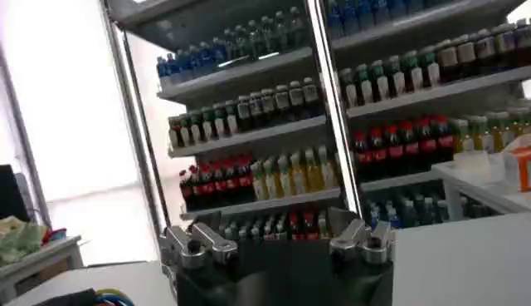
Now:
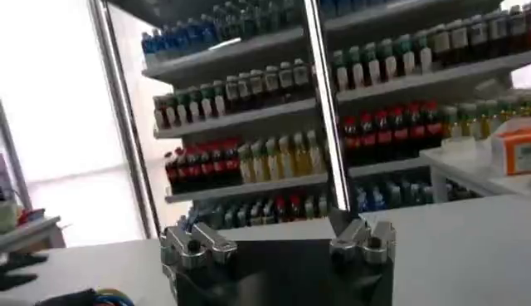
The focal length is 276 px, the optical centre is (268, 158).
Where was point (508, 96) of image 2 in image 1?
[519, 108]
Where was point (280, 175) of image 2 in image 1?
[293, 191]
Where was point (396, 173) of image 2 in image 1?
[408, 187]
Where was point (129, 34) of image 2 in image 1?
[145, 59]
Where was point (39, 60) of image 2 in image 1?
[60, 84]
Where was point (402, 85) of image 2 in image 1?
[411, 100]
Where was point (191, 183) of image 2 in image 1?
[205, 200]
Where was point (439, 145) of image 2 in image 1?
[451, 159]
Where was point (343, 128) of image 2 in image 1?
[354, 143]
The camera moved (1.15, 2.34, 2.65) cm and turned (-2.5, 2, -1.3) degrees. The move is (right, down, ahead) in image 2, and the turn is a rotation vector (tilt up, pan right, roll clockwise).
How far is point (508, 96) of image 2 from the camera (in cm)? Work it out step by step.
Match in image 1: (519, 108)
Lens distortion: small
Corrected for the turn = (519, 108) rotated by (2.5, -2, 1.3) degrees = (505, 103)
Parallax in y = 103 - 96 = 7 px, too small to triangulate
Estimated depth ~ 116.0 cm
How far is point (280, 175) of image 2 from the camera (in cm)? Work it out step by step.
Match in image 1: (293, 191)
Lens distortion: small
Corrected for the turn = (293, 191) rotated by (2.5, -2, 1.3) degrees = (283, 179)
Parallax in y = 179 - 175 = 4 px, too small to triangulate
Estimated depth ~ 137.7 cm
